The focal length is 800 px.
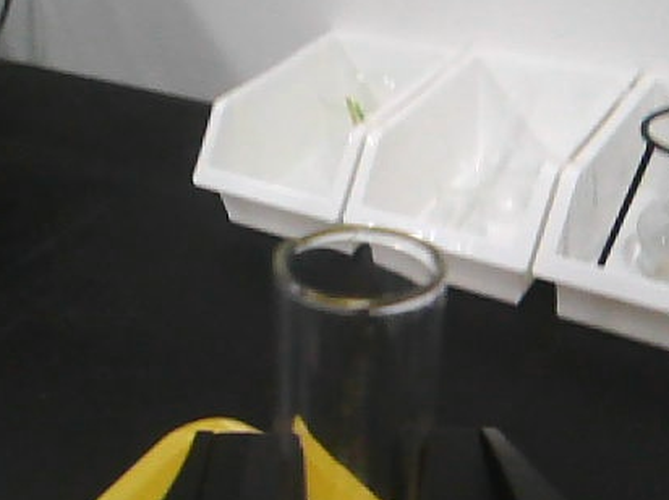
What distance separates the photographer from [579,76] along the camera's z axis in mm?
699

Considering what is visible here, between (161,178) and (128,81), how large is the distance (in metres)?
0.276

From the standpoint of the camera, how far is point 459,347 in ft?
1.897

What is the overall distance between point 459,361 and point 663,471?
15.1cm

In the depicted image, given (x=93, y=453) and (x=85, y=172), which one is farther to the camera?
(x=85, y=172)

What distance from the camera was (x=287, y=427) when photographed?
108 millimetres

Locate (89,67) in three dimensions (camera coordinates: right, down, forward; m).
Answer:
(-0.325, -0.243, 1.080)

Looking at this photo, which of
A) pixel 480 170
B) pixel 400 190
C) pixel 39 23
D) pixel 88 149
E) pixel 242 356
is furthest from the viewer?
pixel 39 23

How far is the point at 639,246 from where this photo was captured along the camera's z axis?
602mm

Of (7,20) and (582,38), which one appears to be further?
(7,20)

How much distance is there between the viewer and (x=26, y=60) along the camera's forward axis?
3.778ft

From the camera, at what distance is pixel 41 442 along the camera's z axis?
0.544 metres

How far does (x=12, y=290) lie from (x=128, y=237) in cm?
11.2

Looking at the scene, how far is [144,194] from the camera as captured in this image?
811mm

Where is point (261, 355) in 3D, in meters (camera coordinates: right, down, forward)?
(-0.054, 0.079, 0.594)

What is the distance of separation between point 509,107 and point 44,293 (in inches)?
17.59

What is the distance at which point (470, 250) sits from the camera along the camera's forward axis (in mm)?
577

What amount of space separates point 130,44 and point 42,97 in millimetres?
143

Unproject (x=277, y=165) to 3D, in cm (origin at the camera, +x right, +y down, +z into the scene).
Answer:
(-5.5, -8.2, 78.3)

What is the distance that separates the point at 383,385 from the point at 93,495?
1.480 ft

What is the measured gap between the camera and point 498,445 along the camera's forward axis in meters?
0.104

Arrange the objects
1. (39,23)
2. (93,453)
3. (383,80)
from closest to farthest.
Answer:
(93,453)
(383,80)
(39,23)

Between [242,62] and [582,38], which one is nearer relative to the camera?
[582,38]
